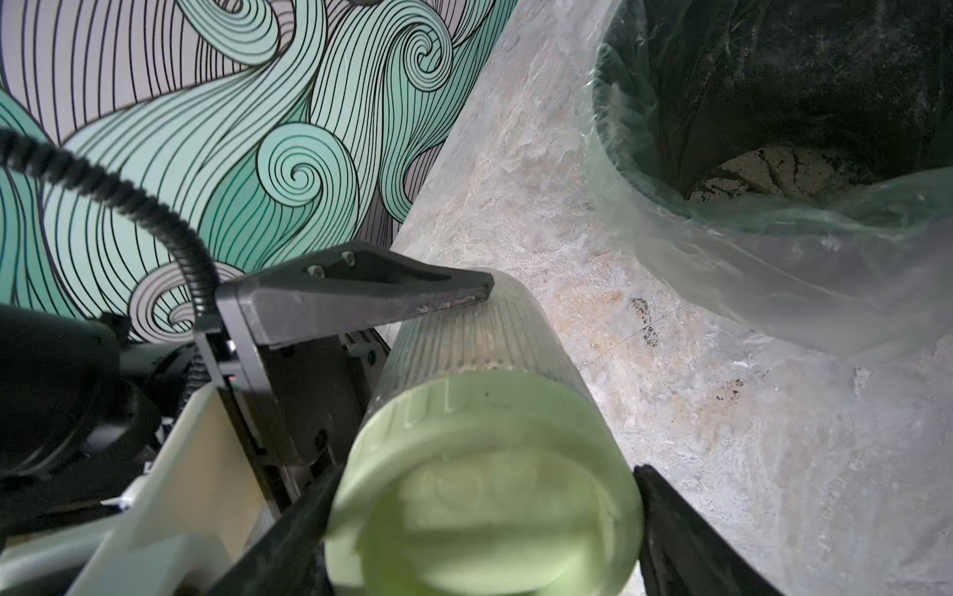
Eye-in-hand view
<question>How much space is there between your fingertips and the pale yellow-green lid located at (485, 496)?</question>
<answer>1.5 centimeters</answer>
